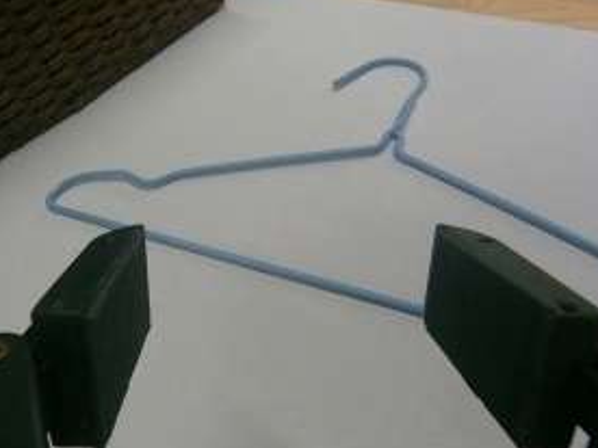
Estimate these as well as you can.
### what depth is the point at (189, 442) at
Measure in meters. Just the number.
0.189

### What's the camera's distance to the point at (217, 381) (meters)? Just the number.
0.206

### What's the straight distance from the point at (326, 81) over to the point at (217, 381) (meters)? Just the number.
0.233

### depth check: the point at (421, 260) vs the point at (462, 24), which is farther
point at (462, 24)

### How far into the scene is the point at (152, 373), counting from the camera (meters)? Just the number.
0.211

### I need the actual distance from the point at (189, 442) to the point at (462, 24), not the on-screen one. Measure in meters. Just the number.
0.348

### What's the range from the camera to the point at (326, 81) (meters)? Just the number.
0.349

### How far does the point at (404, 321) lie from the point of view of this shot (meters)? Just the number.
0.217

